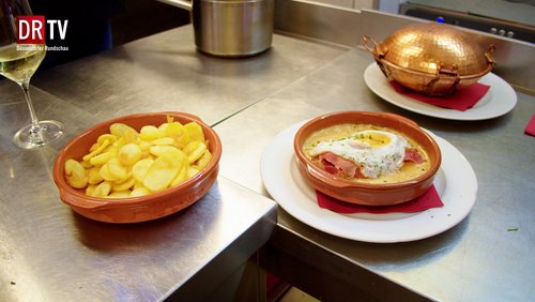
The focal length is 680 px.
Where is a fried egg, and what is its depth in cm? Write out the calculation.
Position in the image: (368, 151)
Endpoints: (314, 147), (403, 154)
Apparent span = sqrt((403 - 314)^2 + (154 - 147)^2) = 89 px
True span ≈ 12.9 cm
Depth = focal length * true span / apparent span = 680 * 12.9 / 89 = 98.6 cm
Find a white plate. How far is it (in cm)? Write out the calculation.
Position in the image: (369, 225)
Endpoints: (264, 184), (470, 208)
Apparent span = sqrt((470 - 264)^2 + (208 - 184)^2) = 207 px
True span ≈ 29.1 cm
Depth = focal length * true span / apparent span = 680 * 29.1 / 207 = 95.6 cm
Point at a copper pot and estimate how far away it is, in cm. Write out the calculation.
Position in the image: (431, 58)
Endpoints: (366, 49), (494, 64)
Apparent span = sqrt((494 - 366)^2 + (64 - 49)^2) = 129 px
True span ≈ 23.2 cm
Depth = focal length * true span / apparent span = 680 * 23.2 / 129 = 122.3 cm
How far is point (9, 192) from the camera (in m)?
0.96
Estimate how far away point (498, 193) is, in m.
1.02
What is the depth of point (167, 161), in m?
0.91
